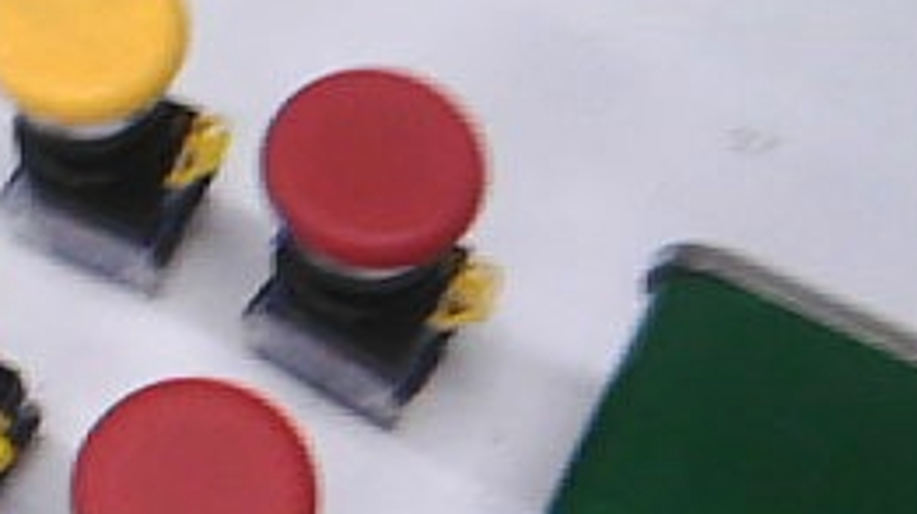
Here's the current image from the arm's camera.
Measured from the camera, the red cap at pixel 372,159 is 0.29 m away.
The span of the red cap at pixel 372,159 from edge to edge is 0.04 m.
